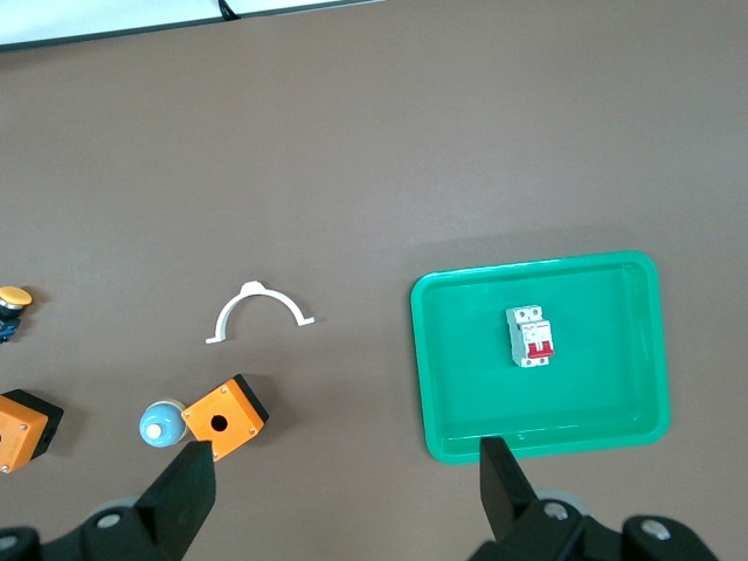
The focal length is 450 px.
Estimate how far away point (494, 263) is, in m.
0.63
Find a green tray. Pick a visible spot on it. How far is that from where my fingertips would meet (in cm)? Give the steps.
Where the fingertips would meet: pixel (346, 447), depth ≈ 16.4 cm
Green tray: pixel (598, 397), depth ≈ 63.1 cm
Forward = object depth − fingertip depth = 63.1 − 16.4 = 46.7 cm
Right of the fingertips ≈ 32.3 cm
Down from the fingertips ≈ 10.3 cm
Straight-line distance = √(forward² + right² + down²) = √(46.7² + 32.3² + 10.3²) = 57.7 cm
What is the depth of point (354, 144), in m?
0.63
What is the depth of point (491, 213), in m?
0.63
